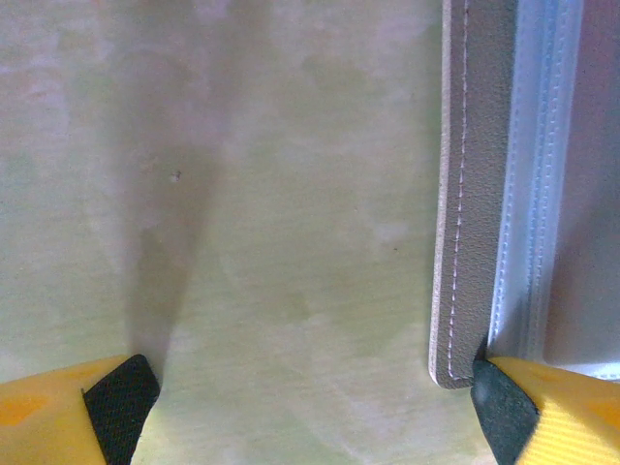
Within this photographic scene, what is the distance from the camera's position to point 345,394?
95mm

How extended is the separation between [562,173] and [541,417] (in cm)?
4.7

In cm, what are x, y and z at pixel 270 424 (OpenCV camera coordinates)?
(-1.0, 4.9, 9.6)

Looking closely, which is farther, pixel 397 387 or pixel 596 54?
pixel 397 387

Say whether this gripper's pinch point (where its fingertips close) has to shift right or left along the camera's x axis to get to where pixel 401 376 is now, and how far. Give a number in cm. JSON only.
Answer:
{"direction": "right", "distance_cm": 2.2}

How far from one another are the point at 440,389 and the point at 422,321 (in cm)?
2.0

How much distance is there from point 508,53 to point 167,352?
0.323ft

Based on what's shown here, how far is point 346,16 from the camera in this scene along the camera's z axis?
7.7 centimetres

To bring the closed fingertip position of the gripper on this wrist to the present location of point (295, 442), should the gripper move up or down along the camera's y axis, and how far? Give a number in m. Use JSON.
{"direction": "down", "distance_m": 0.024}

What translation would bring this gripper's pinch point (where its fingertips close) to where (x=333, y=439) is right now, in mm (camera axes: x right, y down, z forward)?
(5, 23, 2)

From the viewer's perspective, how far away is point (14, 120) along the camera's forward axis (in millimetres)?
80

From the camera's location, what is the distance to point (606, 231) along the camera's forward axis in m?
0.077

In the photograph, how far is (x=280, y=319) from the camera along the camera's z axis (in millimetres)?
90

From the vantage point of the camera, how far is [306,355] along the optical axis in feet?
0.303

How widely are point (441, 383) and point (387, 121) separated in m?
0.064

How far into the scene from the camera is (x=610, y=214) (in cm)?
7.7

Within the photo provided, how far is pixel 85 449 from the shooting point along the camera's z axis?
6.7cm

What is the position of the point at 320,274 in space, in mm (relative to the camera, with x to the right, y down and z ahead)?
(2, 10, 88)

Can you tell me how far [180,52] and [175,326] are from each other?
0.061m

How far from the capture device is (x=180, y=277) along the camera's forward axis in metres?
0.088

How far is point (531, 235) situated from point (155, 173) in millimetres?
81

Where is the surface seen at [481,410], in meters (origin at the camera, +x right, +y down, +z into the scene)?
(0.041, 0.042, 0.089)

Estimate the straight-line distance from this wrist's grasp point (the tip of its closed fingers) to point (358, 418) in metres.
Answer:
0.021
